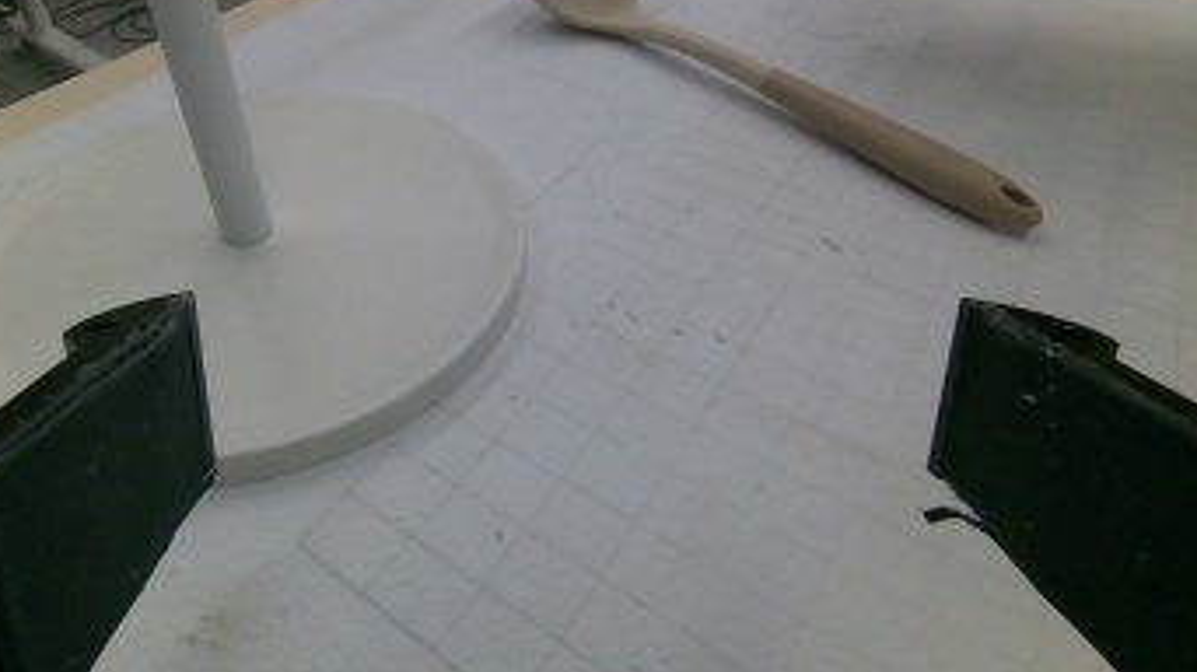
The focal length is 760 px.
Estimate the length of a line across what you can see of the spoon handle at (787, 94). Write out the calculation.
True span ≈ 22.3 cm
Edge pixels: (635, 18), (1039, 220)
Span in the image = √((1039 − 635)² + (220 − 18)²) = 452 px
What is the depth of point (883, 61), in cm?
41.7
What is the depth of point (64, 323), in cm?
24.9
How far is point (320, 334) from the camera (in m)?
0.247
